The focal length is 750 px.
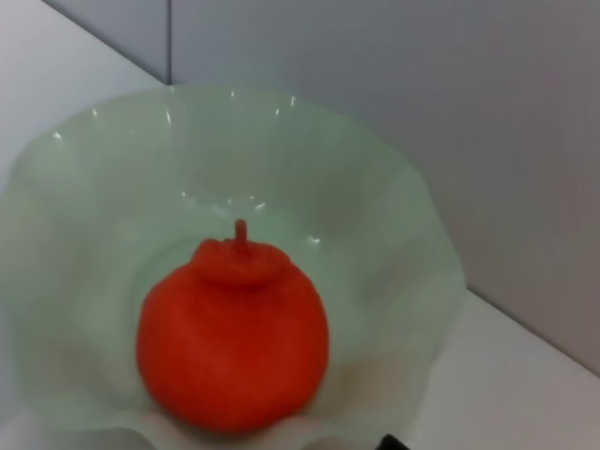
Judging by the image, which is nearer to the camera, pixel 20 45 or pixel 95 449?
pixel 95 449

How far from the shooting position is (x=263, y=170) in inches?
16.21

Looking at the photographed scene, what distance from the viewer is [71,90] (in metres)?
0.468

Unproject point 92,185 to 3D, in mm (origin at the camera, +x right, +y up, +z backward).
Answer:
(-104, 20, -376)

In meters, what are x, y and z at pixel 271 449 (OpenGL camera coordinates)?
(-0.012, -0.091, -0.304)

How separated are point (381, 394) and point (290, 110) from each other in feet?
0.529

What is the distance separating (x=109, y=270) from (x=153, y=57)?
0.164 m

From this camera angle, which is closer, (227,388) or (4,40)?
(227,388)

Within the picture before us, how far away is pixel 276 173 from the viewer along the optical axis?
41.1cm

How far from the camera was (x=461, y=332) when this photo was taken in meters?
0.392

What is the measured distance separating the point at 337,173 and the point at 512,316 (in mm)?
120

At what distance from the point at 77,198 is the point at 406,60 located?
172 mm

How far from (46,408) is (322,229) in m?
0.165

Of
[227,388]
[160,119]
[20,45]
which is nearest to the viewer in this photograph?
[227,388]

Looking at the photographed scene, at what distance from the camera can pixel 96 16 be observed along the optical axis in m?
0.492

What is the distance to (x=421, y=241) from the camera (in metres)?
0.360

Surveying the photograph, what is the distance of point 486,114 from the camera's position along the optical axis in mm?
342

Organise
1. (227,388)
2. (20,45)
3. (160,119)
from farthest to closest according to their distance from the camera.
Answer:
(20,45), (160,119), (227,388)

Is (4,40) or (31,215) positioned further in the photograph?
(4,40)

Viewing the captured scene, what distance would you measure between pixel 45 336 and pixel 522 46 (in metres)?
0.240

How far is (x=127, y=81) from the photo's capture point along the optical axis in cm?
48.1

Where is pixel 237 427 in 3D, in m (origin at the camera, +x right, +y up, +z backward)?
(-0.025, -0.083, -0.306)

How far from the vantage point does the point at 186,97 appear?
39.7 cm
